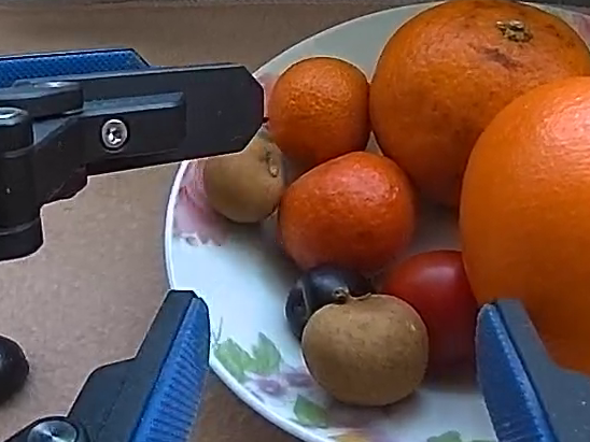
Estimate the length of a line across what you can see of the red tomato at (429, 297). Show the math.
Physical size ~ 3.1 cm
Edge pixels: (415, 255), (453, 366)
Apparent size = sqrt((453 - 415)**2 + (366 - 255)**2) = 117 px
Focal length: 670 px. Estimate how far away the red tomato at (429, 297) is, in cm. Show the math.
Distance = focal length * physical size / apparent size = 670 * 3.1 / 117 = 17.8 cm
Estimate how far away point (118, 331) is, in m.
0.21
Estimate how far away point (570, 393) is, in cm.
8.7
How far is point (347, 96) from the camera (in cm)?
20.6
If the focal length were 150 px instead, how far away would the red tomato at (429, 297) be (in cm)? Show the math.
Distance = focal length * physical size / apparent size = 150 * 3.1 / 117 = 4.0 cm
